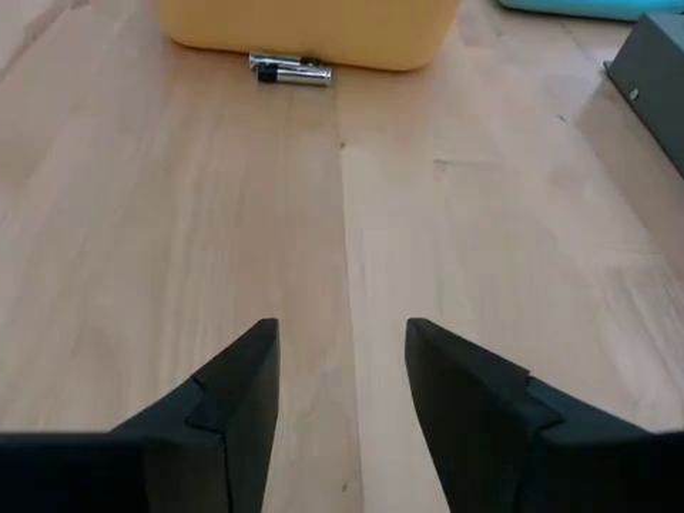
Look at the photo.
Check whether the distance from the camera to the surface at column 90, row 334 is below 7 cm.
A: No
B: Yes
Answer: A
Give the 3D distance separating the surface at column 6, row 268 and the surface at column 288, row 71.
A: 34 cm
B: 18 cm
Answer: B
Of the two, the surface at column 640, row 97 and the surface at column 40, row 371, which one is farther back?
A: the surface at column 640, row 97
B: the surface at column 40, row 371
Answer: A
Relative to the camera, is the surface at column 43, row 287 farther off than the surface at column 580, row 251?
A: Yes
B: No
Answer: B
